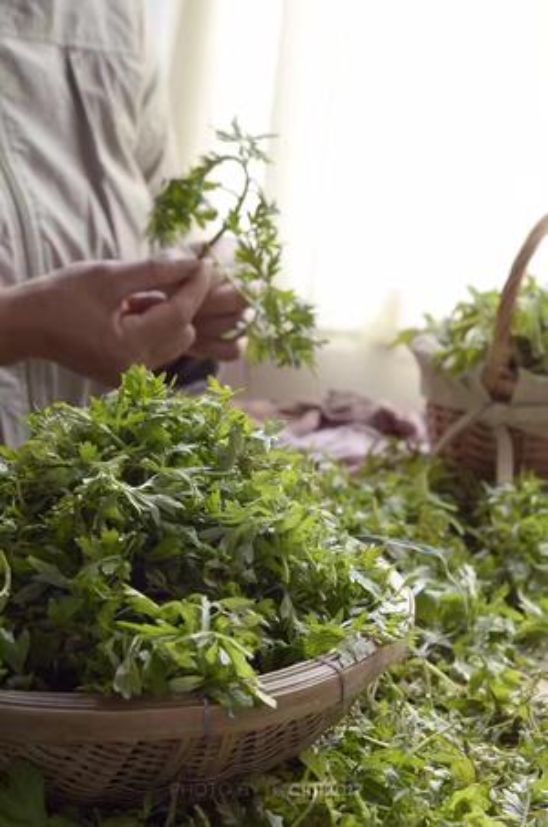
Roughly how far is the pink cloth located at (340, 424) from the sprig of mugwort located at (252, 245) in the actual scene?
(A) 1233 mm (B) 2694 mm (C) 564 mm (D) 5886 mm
C
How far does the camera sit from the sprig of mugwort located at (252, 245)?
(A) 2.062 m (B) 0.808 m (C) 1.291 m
C
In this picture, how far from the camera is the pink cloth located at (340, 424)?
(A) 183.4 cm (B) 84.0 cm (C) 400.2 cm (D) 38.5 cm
A
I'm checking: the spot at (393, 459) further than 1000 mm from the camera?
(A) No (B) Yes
B
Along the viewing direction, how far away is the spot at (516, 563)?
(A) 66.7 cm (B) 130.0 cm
B
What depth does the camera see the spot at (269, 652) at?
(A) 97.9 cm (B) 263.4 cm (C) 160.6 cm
A
